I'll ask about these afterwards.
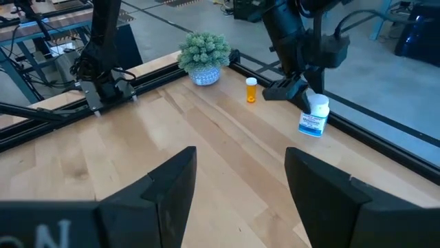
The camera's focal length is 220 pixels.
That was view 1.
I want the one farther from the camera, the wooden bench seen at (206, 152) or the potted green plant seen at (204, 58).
I think the potted green plant.
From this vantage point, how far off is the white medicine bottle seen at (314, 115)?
Maybe 43.3 centimeters.
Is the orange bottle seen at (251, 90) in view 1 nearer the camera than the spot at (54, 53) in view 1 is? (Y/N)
Y.
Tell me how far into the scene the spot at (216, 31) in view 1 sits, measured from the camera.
It's 337.0 centimeters away.
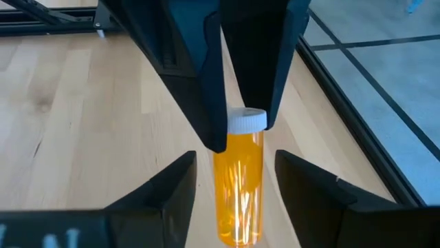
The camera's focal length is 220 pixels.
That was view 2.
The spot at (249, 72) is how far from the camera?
10.5 centimeters.
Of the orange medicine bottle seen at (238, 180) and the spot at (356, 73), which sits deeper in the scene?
Probably the spot at (356, 73).
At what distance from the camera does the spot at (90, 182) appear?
About 29.2 centimeters from the camera.
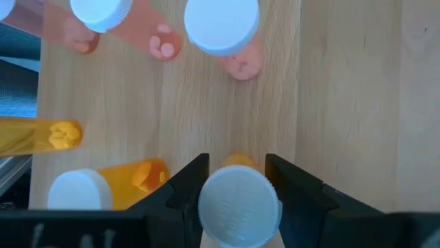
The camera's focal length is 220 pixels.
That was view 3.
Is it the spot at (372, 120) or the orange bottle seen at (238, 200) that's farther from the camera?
The spot at (372, 120) is more distant.
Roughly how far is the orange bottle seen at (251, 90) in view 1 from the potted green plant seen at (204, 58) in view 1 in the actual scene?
I get 14.9 centimeters.
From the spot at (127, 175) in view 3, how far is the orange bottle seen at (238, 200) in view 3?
Around 6.2 centimeters.
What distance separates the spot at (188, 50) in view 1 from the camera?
Approximately 58.5 centimeters.
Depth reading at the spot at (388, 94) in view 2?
About 164.5 centimeters from the camera.
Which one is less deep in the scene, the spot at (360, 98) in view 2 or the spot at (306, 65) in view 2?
It looks like the spot at (306, 65) in view 2 is nearer.
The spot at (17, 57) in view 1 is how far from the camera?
Close to 237.2 centimeters.
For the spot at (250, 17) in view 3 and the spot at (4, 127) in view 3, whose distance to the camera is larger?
The spot at (4, 127) in view 3 lies farther out.
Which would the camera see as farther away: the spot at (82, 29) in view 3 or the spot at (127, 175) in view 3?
The spot at (82, 29) in view 3 is more distant.
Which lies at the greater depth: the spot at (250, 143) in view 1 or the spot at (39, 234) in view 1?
It would be the spot at (250, 143) in view 1.
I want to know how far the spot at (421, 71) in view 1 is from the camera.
209.5 centimeters or so.
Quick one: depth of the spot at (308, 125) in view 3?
The spot at (308, 125) in view 3 sits about 15.9 centimeters away.
